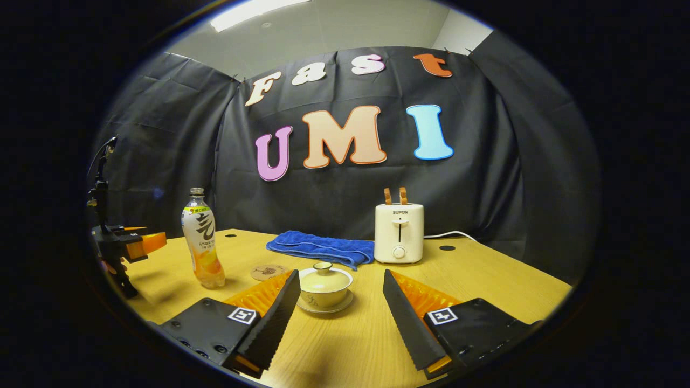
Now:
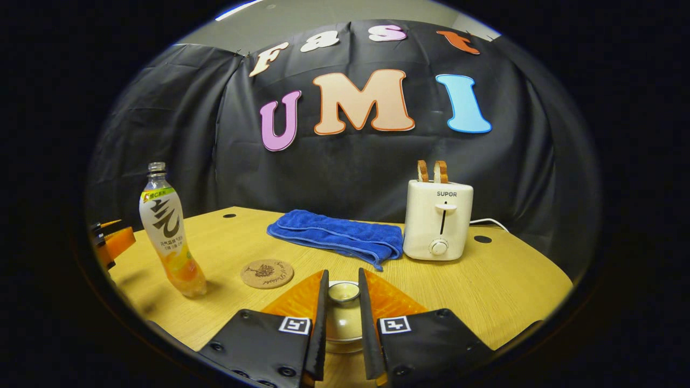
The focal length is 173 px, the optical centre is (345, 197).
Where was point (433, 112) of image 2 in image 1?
[402, 143]
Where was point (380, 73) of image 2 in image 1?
[358, 110]
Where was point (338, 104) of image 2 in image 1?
[323, 141]
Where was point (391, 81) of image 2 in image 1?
[367, 118]
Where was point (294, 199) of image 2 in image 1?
[287, 223]
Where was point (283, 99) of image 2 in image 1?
[277, 133]
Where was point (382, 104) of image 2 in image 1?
[359, 140]
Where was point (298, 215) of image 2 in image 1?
[292, 235]
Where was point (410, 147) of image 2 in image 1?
[382, 176]
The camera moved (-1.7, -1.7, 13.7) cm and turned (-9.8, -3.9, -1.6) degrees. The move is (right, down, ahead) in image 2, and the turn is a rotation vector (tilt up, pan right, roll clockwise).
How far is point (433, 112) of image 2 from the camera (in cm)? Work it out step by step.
Same point in image 1: (402, 143)
Lens distortion: too large to triangulate
Depth by eye ≈ 56.0 cm
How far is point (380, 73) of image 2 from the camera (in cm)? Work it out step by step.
Same point in image 1: (358, 110)
Lens distortion: too large to triangulate
Depth by eye ≈ 58.0 cm
